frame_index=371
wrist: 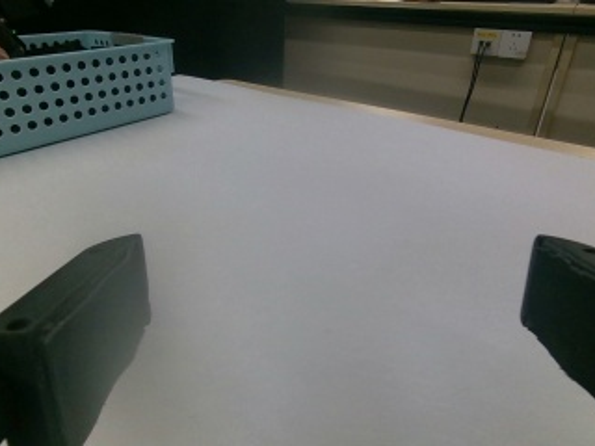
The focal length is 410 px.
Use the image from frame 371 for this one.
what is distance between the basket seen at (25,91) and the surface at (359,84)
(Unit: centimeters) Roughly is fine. 140 centimetres
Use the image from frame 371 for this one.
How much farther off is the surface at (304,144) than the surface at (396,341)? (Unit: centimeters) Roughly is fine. 22 centimetres
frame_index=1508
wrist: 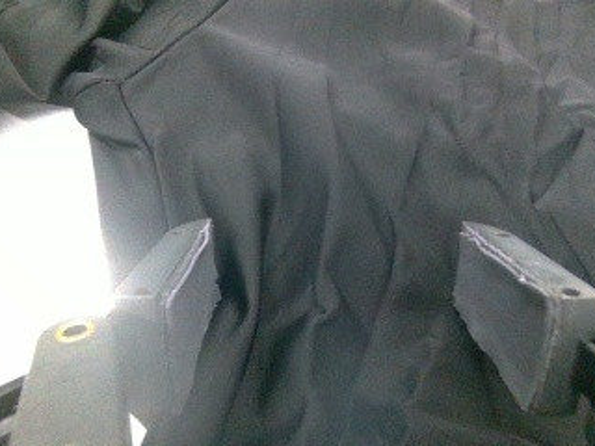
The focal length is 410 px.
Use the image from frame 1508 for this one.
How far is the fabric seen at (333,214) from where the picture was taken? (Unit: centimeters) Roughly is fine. 12 centimetres
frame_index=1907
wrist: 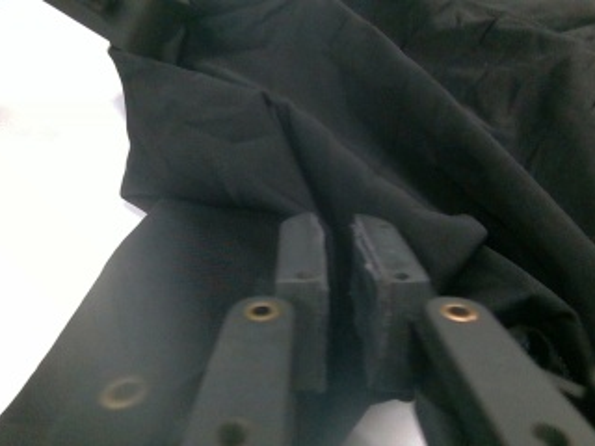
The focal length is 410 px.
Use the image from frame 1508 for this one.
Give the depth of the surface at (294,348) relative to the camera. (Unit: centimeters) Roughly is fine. 11 centimetres
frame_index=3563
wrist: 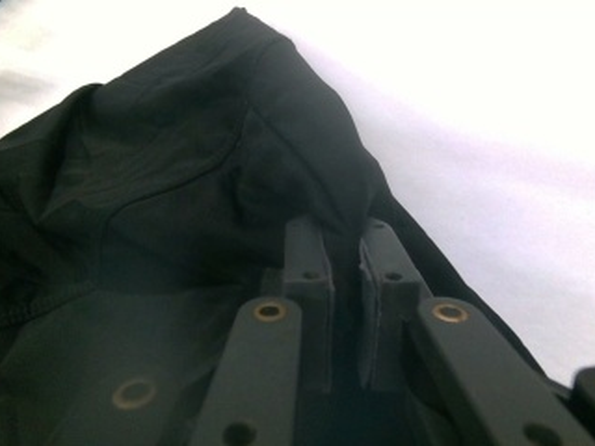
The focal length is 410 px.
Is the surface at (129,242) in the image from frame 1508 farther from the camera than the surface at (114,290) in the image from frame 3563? no
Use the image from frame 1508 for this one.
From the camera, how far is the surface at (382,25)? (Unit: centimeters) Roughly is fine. 17 centimetres
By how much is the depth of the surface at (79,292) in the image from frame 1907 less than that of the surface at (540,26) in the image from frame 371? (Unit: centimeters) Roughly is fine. 105 centimetres
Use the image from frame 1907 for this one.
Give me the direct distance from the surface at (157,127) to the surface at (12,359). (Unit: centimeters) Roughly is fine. 9 centimetres
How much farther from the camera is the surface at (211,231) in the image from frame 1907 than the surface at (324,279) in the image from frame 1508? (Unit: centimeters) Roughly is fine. 3 centimetres
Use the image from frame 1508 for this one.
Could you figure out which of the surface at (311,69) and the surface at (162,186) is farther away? the surface at (311,69)
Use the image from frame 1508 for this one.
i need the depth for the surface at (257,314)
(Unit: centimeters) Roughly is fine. 11 centimetres
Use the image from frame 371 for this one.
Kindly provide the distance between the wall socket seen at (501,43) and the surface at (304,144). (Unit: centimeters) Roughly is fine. 117 centimetres
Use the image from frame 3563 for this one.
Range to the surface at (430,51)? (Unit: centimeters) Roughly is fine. 21 centimetres
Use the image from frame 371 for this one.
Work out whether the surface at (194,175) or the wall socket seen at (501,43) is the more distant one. the wall socket seen at (501,43)
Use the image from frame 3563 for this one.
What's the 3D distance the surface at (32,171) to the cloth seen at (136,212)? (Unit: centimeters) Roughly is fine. 7 centimetres
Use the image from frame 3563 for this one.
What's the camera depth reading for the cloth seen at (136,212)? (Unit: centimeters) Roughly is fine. 16 centimetres
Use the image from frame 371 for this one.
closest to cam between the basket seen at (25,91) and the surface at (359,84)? the basket seen at (25,91)
